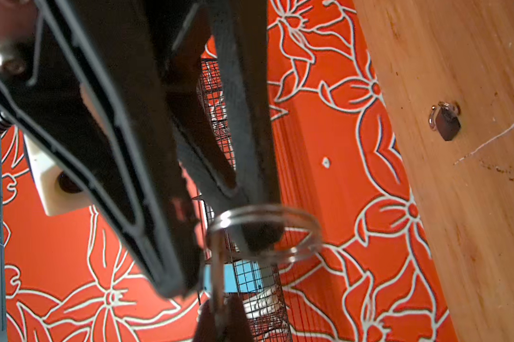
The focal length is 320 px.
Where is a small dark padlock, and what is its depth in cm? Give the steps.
Position in the image: (444, 112)
Opposite edges: (444, 102), (444, 139)
Size in the image = 139 - 102 = 37 px
Actual size ≈ 4.3 cm
Depth = focal length * actual size / size in the image = 320 * 4.3 / 37 = 37.2 cm
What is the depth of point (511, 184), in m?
0.30
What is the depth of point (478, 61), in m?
0.31
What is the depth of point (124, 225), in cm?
7.3
